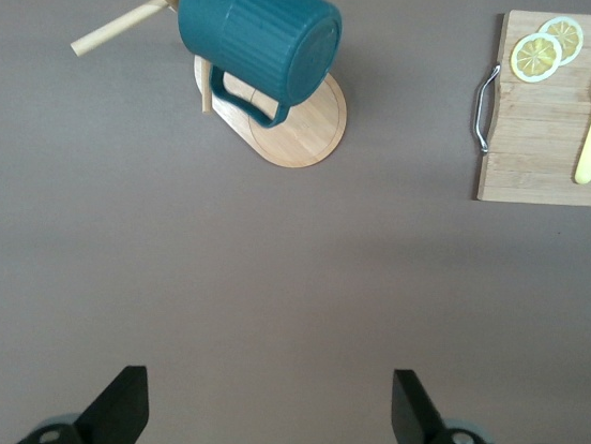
Q1. At which pixel can you see the cup, and how far away, in millimeters?
A1. x=262, y=37, 283 millimeters

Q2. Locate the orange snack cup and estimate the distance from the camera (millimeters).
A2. not in the image

Q3. Pixel x=579, y=348 — depth?
A3. 624 millimeters

